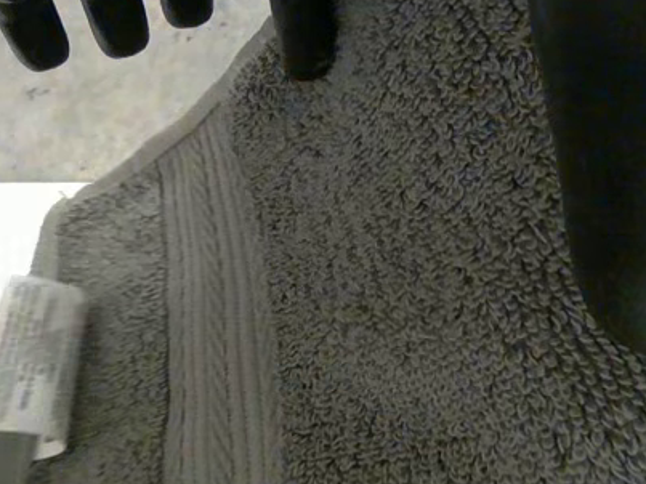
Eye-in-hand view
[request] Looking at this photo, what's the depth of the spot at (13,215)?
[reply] About 638 millimetres.
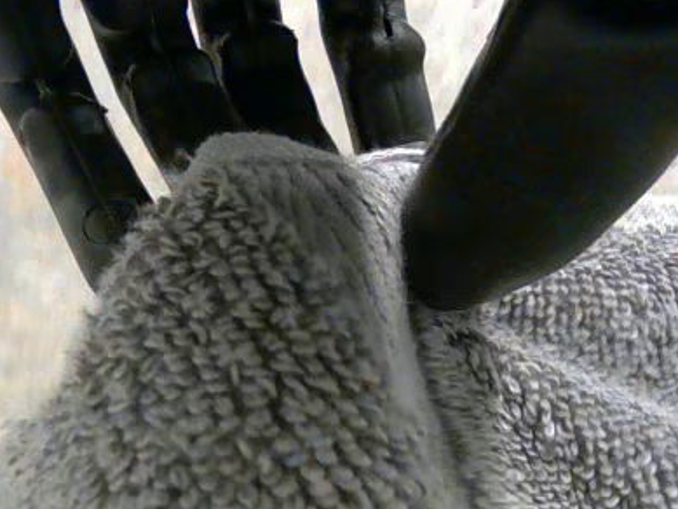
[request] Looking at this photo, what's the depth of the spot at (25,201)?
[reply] About 546 millimetres.
